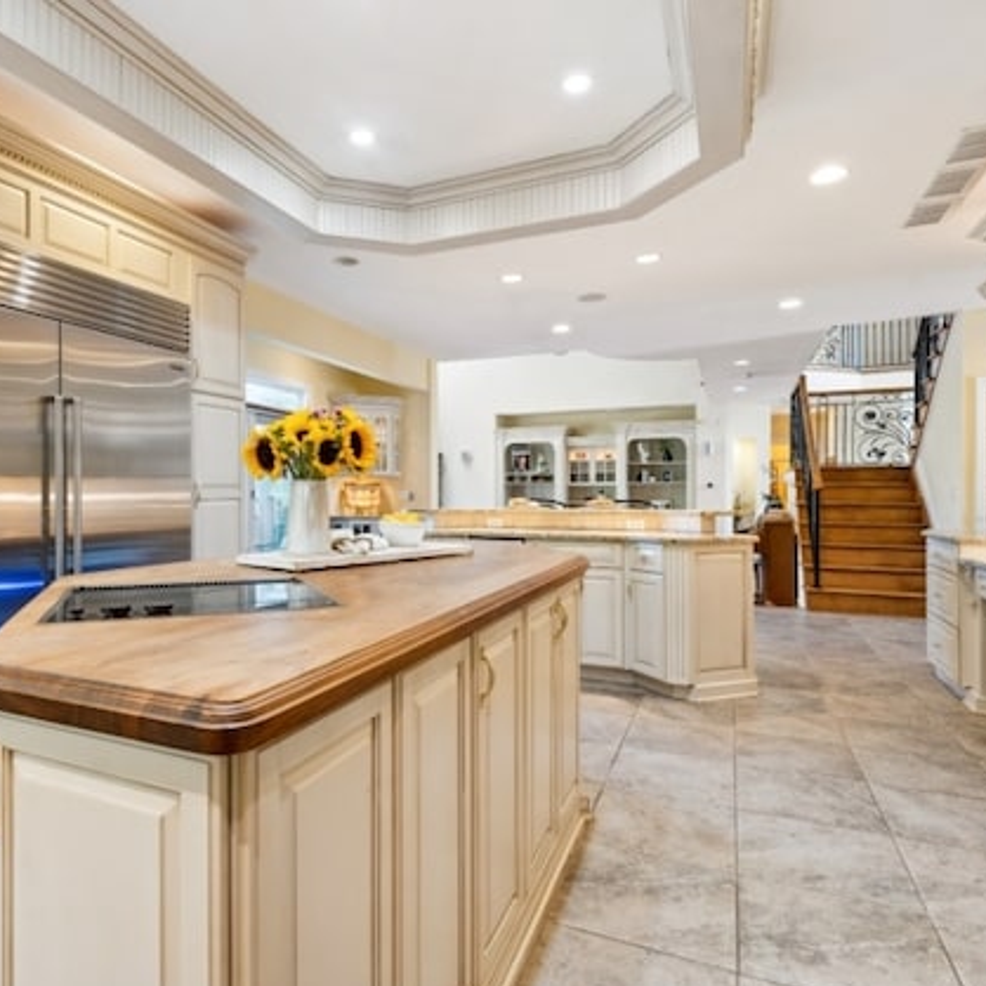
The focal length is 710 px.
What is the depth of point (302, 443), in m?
2.010
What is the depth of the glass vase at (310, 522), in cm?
211.4
